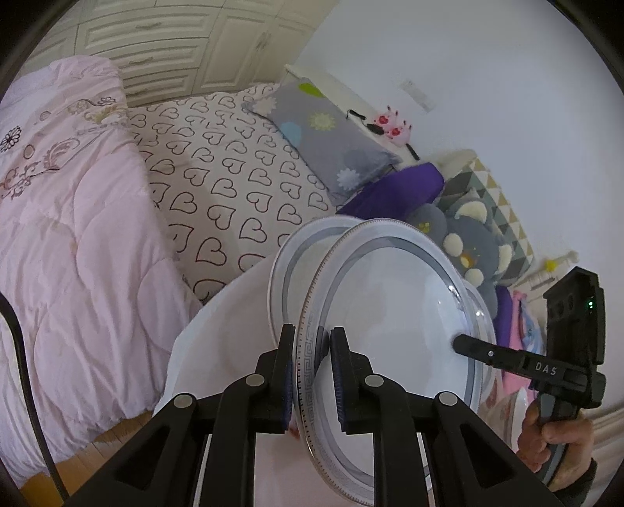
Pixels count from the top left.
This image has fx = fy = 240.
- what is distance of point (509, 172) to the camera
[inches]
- The depth is 35.9 in.
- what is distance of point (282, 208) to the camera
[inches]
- The depth is 33.6 in.
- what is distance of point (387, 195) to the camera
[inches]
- The depth is 32.7 in.
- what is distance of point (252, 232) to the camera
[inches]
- The depth is 29.8 in.
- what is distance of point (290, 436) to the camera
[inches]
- The depth is 6.5 in.
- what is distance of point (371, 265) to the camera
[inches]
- The depth is 6.4 in.
